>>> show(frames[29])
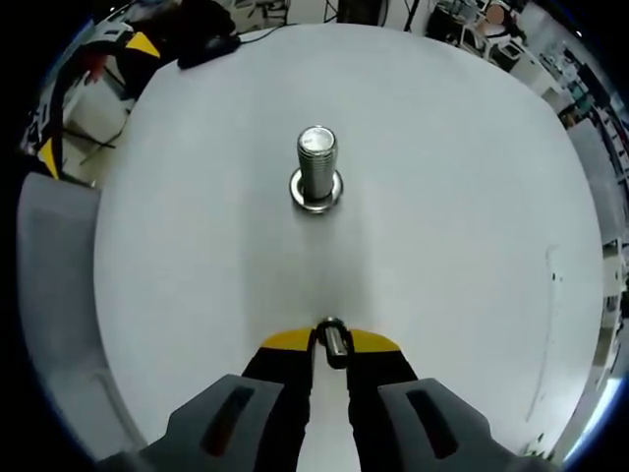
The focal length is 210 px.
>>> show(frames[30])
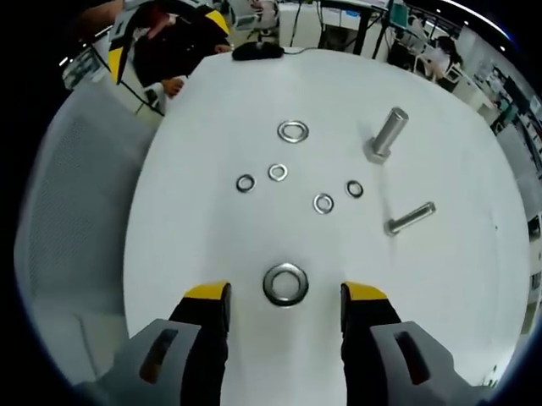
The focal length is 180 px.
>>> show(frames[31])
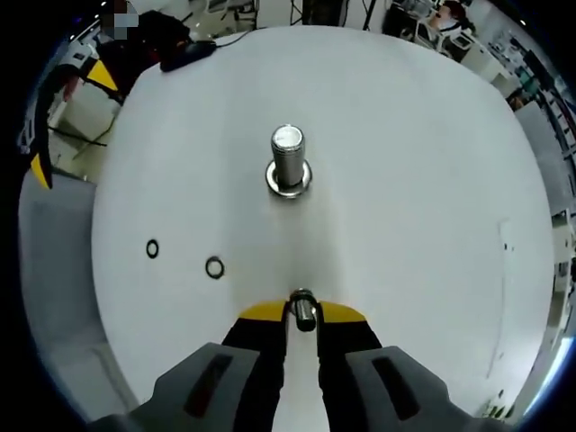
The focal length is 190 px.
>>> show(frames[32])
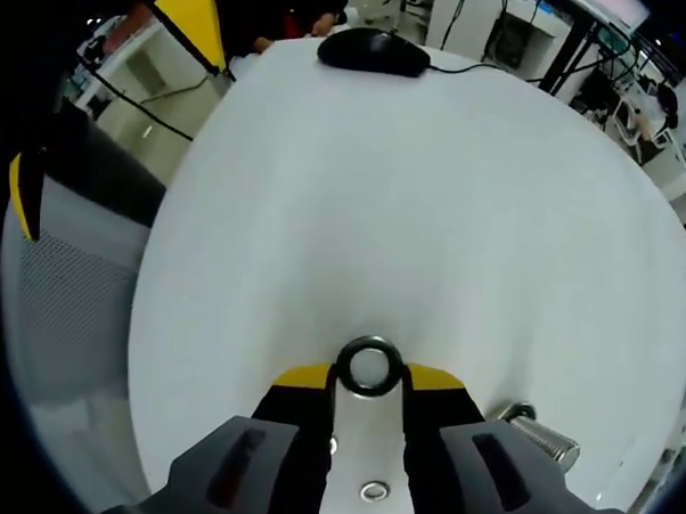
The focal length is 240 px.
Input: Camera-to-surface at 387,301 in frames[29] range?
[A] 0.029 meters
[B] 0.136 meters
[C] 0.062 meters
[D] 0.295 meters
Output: B
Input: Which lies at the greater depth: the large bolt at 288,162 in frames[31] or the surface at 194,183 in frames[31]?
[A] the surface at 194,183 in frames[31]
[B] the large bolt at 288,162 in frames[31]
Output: A
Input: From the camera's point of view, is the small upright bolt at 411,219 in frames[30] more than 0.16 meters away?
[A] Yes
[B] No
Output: B
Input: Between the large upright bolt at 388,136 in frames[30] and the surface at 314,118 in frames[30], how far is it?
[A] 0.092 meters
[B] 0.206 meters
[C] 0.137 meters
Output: A
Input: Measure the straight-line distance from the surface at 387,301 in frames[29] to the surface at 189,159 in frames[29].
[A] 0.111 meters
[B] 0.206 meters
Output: B
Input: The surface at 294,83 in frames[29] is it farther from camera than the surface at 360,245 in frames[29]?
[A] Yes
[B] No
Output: A
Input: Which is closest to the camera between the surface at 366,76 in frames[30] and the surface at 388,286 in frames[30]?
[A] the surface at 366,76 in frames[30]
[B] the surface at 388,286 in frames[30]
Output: B
